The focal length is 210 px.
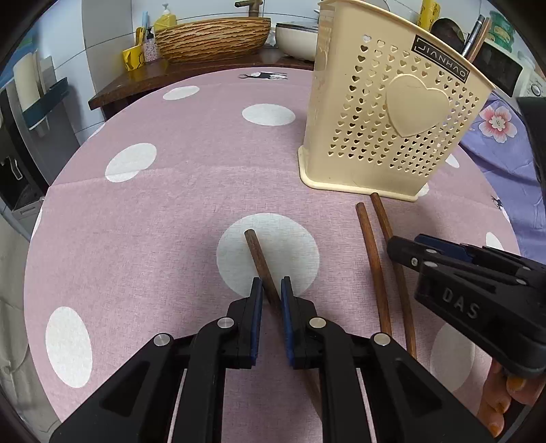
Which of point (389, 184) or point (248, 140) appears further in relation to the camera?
point (248, 140)

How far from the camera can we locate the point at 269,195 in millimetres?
171

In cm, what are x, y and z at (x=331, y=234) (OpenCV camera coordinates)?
(4.5, 0.4, 15.6)

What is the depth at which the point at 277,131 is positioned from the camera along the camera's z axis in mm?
226

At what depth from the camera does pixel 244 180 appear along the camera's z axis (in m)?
0.179

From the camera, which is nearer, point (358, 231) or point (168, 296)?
point (168, 296)

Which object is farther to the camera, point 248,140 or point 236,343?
point 248,140

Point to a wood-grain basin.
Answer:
(213, 37)

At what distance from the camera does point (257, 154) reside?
0.654ft

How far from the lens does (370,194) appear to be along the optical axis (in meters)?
0.180

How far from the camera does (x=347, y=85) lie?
0.323ft

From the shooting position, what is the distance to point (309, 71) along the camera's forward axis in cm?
41.0

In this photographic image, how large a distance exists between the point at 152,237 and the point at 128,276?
0.036 m

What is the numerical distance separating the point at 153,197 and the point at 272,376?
167mm

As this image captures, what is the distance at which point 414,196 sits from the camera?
0.602 ft

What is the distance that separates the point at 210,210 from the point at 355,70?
142 millimetres

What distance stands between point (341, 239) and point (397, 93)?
0.115 metres

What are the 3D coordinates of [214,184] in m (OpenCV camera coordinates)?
(-0.051, -0.039, 0.174)
